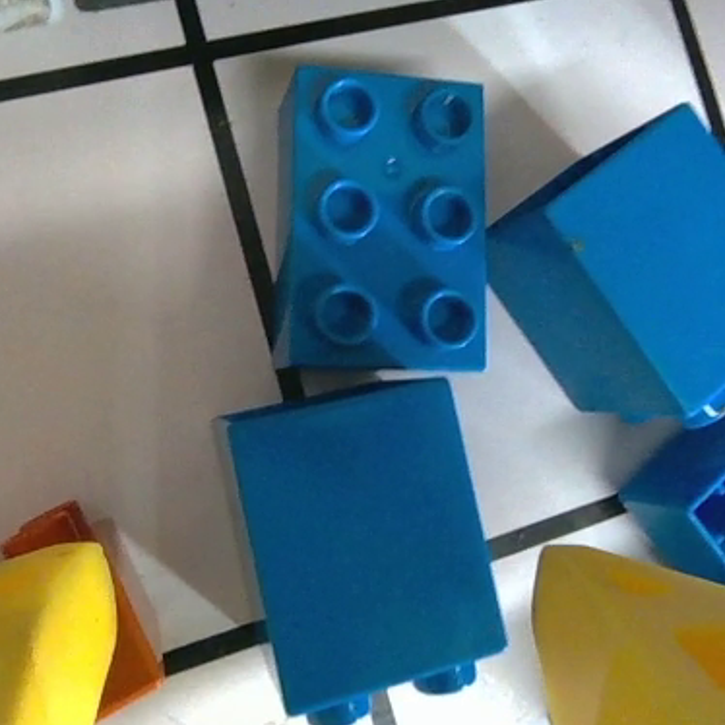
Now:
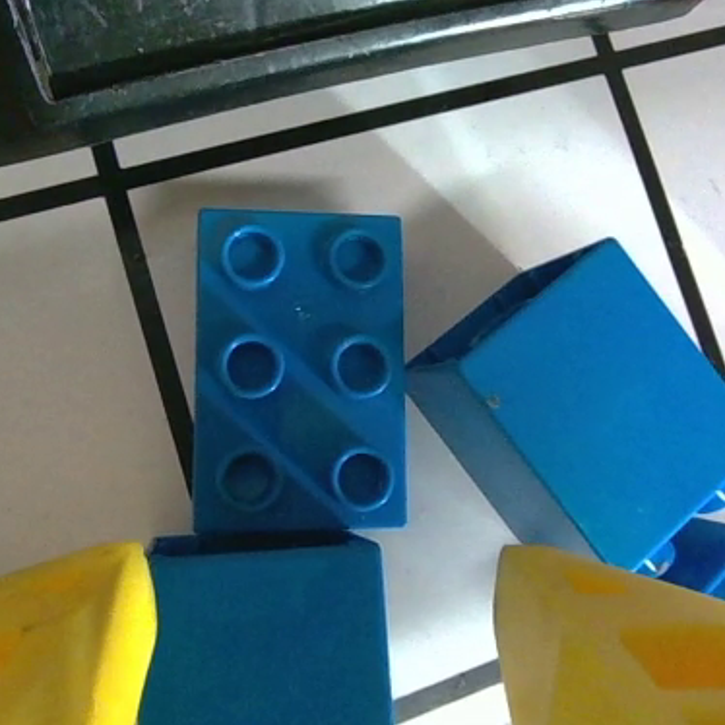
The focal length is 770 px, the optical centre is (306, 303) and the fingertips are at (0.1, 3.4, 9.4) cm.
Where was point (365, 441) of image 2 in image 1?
[450, 286]
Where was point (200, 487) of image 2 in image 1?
[297, 325]
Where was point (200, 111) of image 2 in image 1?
out of view
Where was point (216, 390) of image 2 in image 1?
[312, 233]
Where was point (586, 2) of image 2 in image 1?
out of view
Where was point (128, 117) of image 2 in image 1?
out of view
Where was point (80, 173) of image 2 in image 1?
[169, 42]
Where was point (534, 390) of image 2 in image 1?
[614, 238]
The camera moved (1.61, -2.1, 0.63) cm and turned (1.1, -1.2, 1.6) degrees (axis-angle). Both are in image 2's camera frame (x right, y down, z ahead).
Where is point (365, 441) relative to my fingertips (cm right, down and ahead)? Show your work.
In image 1: (450, 286)
Lens distortion: small
With the camera's turn undone = (450, 286) rotated by (-1.1, 1.2, -1.6) degrees = (466, 296)
Disparity in y = 296 − 441 = -145 px
Pixels from centre = 296 − 303 = -7 px
Depth = (focal length × move down − pixels from centre × move ahead) ÷ disparity = (770 × (-2.1) − (-7) × 0.63) ÷ (-145) = (-1617 − (-4.41)) ÷ (-145) = -1612.59 ÷ (-145) = 11.1 cm
Right of the camera = (x − centre x) × depth ÷ focal length = (365 − 306) × 11.1 ÷ 770 = 0.9 cm
Down from the camera = (y − centre y) × depth ÷ focal length = (441 − 303) × 11.1 ÷ 770 = 2.0 cm
Offset = (right, down, depth) − fingertips = (0.9, 2.0, 11.1) − (0.1, 3.4, 9.4) = (0.8, -1.4, 1.7) cm
Between the fingers? no
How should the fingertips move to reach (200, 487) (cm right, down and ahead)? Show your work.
In image 1: (297, 325)
Lens distortion: small
With the camera's turn undone = (297, 325) rotated by (-1.1, 1.2, -1.6) degrees = (314, 340)
Disparity in y = 340 − 487 = -147 px
Pixels from centre = 340 − 303 = 37 px
Depth = (focal length × move down − pixels from centre × move ahead) ÷ disparity = (770 × (-2.1) − 37 × 0.63) ÷ (-147) = (-1617 − 23.31) ÷ (-147) = -1640.31 ÷ (-147) = 11.2 cm
Right of the camera = (x − centre x) × depth ÷ focal length = (200 − 306) × 11.2 ÷ 770 = -1.5 cm
Down from the camera = (y − centre y) × depth ÷ focal length = (487 − 303) × 11.2 ÷ 770 = 2.7 cm
Offset = (right, down, depth) − fingertips = (-1.5, 2.7, 11.2) − (0.1, 3.4, 9.4) = (-1.6, -0.7, 1.8) cm
Between the fingers? no
